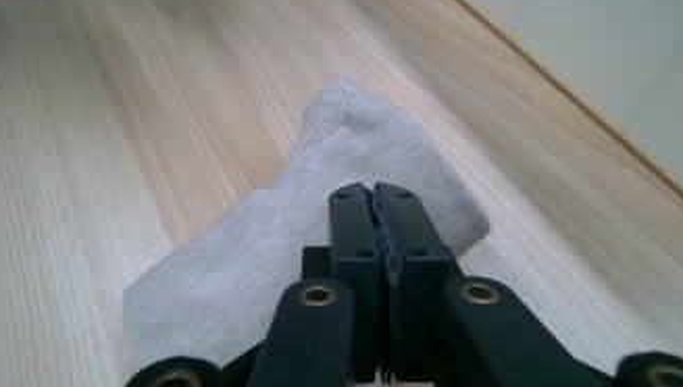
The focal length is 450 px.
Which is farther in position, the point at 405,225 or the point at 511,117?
the point at 511,117

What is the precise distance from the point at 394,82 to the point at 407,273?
4.93 inches

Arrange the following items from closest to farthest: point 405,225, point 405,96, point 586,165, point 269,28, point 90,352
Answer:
1. point 405,225
2. point 90,352
3. point 586,165
4. point 405,96
5. point 269,28

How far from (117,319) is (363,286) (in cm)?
9.9

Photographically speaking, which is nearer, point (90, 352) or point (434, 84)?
point (90, 352)

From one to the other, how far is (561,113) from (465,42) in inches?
1.96

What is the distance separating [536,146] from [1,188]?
0.641ft

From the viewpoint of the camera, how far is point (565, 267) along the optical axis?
0.447 ft

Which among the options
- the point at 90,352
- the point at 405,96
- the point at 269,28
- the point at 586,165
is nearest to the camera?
the point at 90,352

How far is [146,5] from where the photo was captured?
219 mm

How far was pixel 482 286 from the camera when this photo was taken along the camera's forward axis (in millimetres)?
67

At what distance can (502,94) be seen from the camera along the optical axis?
173mm

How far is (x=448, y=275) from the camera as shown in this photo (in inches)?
2.77

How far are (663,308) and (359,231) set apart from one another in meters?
0.104

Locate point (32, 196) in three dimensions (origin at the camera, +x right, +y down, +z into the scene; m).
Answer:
(-0.113, 0.001, 0.162)

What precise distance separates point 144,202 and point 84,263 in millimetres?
27

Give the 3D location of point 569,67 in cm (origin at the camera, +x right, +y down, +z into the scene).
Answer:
(8.0, -4.4, 16.0)

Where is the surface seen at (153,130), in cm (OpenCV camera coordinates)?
(-7.4, -2.5, 17.5)

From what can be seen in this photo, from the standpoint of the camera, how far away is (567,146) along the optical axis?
15.9cm

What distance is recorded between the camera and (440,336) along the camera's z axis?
0.225ft

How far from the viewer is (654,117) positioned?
0.138 metres

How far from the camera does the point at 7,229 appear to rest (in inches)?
6.07

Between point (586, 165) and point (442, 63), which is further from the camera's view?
point (442, 63)
